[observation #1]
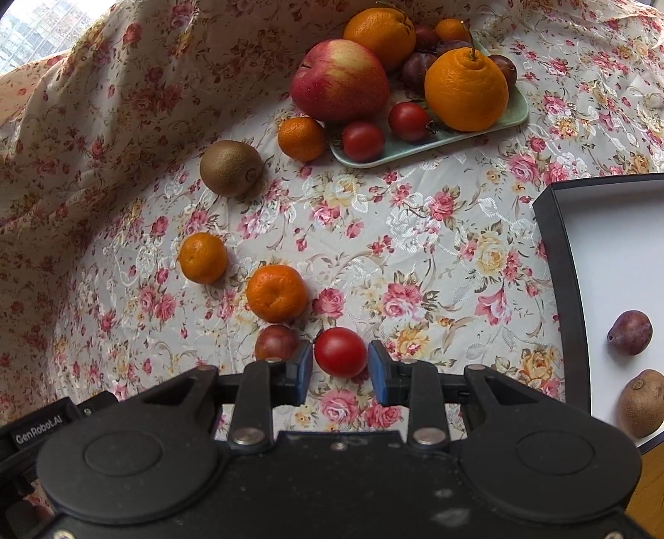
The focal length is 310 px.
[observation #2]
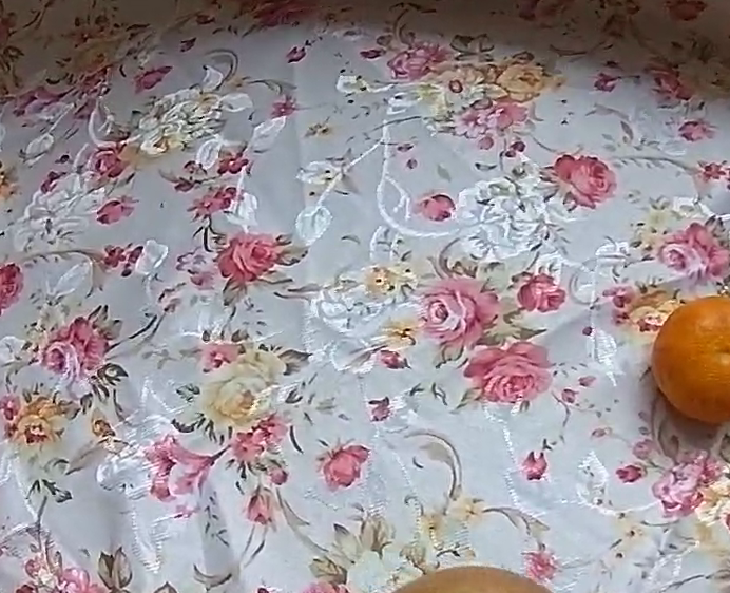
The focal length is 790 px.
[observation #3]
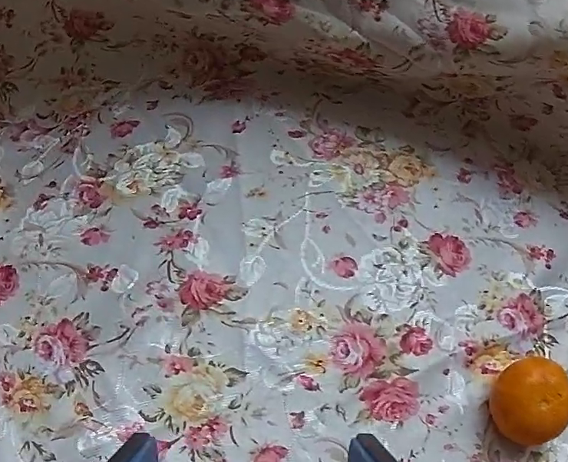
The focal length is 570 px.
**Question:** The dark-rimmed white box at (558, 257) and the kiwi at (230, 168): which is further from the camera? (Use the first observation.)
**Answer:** kiwi

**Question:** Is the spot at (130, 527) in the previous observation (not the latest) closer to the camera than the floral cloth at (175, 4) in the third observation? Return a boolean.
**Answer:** True

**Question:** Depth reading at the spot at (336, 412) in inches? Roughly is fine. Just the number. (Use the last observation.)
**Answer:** 10

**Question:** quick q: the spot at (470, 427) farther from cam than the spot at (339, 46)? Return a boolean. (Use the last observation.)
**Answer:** False

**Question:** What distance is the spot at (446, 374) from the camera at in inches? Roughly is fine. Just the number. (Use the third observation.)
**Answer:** 11

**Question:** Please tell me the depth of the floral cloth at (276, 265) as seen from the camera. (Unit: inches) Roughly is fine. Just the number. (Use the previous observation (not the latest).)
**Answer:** 12

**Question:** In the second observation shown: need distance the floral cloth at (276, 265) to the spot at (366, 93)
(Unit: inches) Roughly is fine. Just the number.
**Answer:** 4

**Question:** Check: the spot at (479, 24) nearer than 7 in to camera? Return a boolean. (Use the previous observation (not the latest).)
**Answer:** False

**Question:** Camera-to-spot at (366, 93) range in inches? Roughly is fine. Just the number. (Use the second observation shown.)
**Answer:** 13

